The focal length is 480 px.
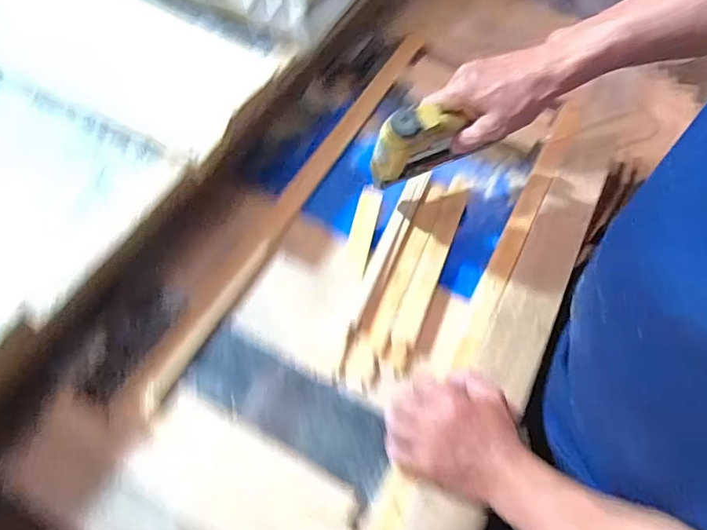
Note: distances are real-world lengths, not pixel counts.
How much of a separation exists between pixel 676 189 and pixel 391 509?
36.7cm

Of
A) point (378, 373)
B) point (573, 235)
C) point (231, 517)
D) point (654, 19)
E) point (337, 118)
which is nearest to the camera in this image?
point (654, 19)

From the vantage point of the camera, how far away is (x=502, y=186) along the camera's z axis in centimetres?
67.2

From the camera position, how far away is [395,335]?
542 mm

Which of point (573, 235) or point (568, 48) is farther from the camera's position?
point (573, 235)

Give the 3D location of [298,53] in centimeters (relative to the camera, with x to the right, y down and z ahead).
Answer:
(-6.9, -26.7, 60.4)

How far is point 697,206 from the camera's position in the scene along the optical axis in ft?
0.88

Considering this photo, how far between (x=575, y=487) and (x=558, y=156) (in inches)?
18.70

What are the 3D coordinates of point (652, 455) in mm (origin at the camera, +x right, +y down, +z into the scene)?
(185, 118, 297)

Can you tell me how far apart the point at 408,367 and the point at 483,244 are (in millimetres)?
200

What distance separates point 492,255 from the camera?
61.8 cm

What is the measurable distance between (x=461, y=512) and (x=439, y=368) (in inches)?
5.68

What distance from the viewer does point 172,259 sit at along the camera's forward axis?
1.893ft

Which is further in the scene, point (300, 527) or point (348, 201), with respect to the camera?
point (348, 201)

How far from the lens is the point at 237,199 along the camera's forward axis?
24.22 inches

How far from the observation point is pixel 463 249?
24.14 inches

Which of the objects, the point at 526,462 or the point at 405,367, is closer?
the point at 526,462

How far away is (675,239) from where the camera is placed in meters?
0.27

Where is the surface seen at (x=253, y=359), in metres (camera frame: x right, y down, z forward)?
(-0.109, 0.103, 0.526)

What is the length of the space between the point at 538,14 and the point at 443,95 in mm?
575

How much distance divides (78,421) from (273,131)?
0.43 m

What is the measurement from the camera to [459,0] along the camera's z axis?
2.842ft

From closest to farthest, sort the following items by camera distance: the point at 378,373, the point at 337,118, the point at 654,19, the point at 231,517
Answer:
1. the point at 654,19
2. the point at 231,517
3. the point at 378,373
4. the point at 337,118
